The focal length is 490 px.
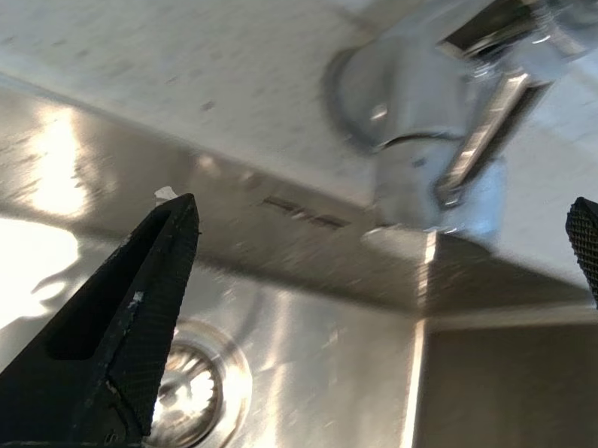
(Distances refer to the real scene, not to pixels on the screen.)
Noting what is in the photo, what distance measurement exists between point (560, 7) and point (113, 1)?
6.20 inches

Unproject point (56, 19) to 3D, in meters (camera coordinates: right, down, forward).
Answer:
(-0.086, -0.073, 0.183)

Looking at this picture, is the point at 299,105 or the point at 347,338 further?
the point at 347,338

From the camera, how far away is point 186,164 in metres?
0.225

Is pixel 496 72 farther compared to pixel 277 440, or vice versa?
pixel 277 440

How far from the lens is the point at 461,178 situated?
0.158 m

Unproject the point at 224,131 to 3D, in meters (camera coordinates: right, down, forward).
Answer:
(-0.030, -0.038, 0.208)

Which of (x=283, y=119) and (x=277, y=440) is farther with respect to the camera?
(x=277, y=440)

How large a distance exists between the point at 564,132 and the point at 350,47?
0.159 metres

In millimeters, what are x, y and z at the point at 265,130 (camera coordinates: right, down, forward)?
(-14, -41, 216)

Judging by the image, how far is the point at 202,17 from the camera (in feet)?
0.682

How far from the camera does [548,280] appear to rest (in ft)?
1.007

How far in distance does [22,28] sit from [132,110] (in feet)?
0.141

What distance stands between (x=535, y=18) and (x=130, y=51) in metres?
0.145

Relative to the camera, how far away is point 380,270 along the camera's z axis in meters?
0.359

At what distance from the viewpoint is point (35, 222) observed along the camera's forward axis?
36.6cm

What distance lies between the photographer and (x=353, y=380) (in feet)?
1.522

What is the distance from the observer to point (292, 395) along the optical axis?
43.6 cm

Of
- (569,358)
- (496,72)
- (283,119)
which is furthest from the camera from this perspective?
(569,358)

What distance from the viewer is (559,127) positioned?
29.6cm

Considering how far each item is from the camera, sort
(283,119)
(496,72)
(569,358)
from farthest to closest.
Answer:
(569,358) → (283,119) → (496,72)

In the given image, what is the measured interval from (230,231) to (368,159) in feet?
0.390

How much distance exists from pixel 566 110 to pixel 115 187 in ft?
0.858
